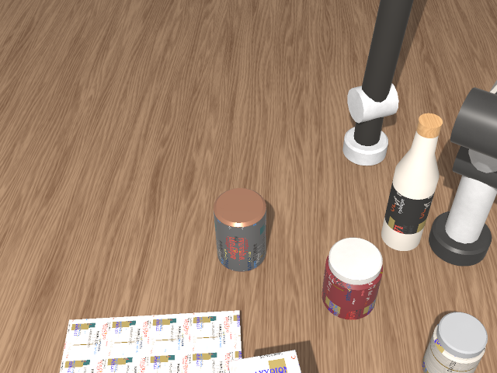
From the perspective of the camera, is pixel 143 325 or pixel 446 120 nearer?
pixel 143 325

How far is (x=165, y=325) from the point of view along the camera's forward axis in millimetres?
798

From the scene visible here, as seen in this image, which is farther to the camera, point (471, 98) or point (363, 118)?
point (363, 118)

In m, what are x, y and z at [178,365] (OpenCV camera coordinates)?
(-0.089, 0.228, 0.756)

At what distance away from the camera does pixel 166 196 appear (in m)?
0.99

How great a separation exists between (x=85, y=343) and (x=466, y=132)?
21.34 inches

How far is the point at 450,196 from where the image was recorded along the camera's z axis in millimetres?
980

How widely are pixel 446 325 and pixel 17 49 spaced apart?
1074 mm

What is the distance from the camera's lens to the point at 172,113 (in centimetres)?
114.6

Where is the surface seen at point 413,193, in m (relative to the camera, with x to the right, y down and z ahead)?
(0.227, 0.010, 0.815)

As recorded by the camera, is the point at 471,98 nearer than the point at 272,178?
Yes

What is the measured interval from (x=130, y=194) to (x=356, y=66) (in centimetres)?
56.0

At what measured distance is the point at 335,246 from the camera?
0.79 meters

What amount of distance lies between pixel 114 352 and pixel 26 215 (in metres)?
0.32

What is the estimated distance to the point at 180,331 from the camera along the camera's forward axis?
0.79 m

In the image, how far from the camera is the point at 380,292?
0.85m

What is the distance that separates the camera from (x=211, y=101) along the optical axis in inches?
46.12
